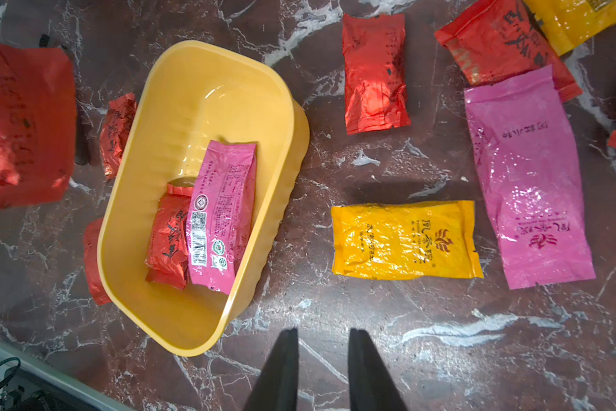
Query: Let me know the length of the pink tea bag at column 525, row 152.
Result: roughly 13.8 cm
